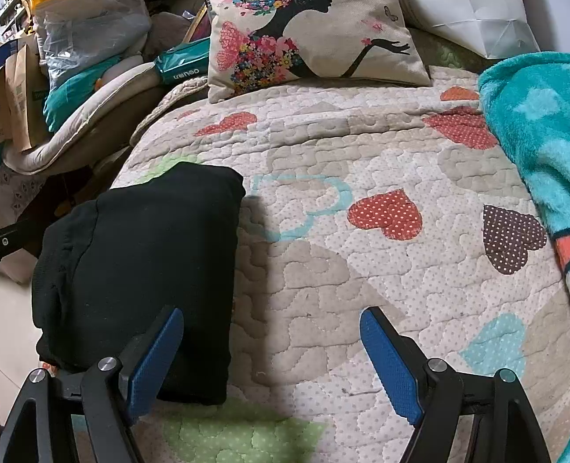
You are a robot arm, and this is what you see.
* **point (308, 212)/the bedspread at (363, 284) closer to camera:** The bedspread at (363, 284).
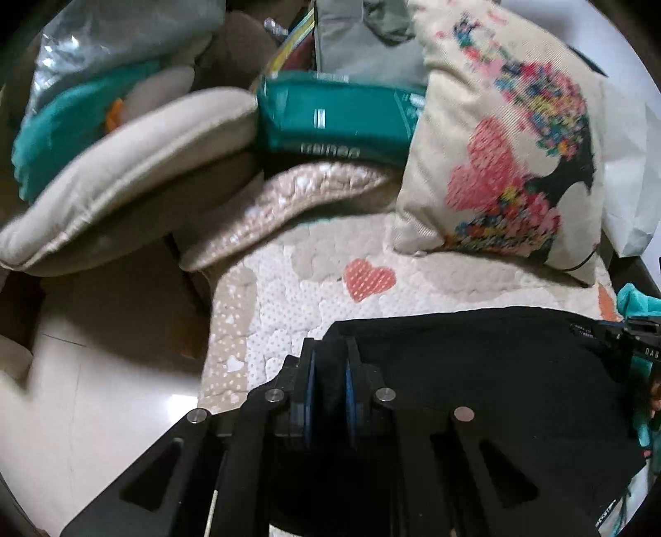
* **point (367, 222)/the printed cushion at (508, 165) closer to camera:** The printed cushion at (508, 165).
